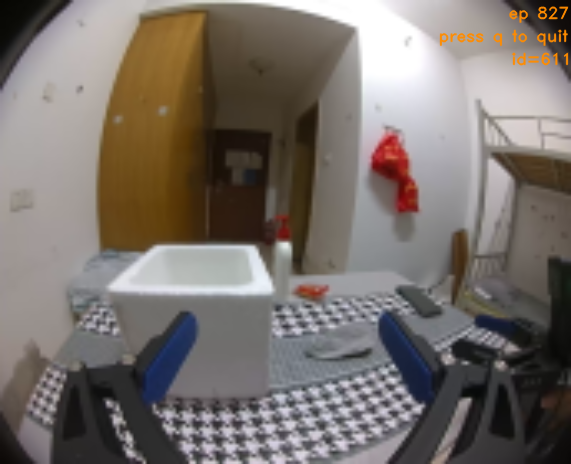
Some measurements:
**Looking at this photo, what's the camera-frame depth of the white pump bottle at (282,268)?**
About 0.47 m

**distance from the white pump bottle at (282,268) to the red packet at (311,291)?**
About 0.11 m

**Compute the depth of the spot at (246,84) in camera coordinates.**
About 2.54 m

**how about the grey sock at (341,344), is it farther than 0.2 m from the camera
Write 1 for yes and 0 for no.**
1

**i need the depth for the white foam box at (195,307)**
About 0.19 m

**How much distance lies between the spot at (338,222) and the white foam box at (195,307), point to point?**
About 1.62 m

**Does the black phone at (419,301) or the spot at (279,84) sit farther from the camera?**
The spot at (279,84)

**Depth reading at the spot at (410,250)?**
About 1.72 m

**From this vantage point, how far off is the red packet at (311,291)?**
About 0.53 m

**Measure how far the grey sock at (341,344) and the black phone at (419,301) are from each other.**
About 0.31 m

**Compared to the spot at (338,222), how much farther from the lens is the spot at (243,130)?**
About 1.78 m

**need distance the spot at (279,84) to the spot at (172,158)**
About 2.30 m

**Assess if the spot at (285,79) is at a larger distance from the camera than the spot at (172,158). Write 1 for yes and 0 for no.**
1

